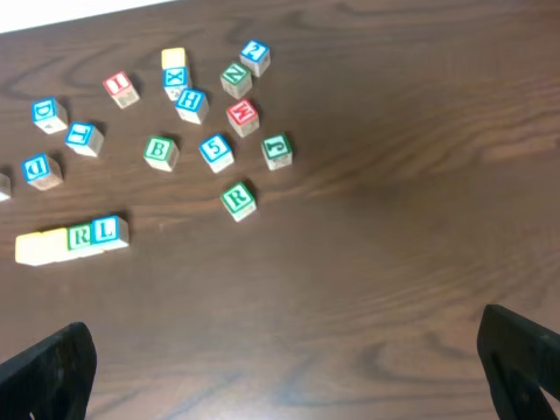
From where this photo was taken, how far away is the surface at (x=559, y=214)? About 44.8 centimeters.
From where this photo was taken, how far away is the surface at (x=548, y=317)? About 41.4 centimeters.
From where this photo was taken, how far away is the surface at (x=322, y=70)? About 51.9 centimeters.
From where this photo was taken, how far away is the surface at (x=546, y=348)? About 7.2 centimeters.
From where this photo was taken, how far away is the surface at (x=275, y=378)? About 40.5 centimeters.
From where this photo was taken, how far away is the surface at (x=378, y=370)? About 40.4 centimeters.
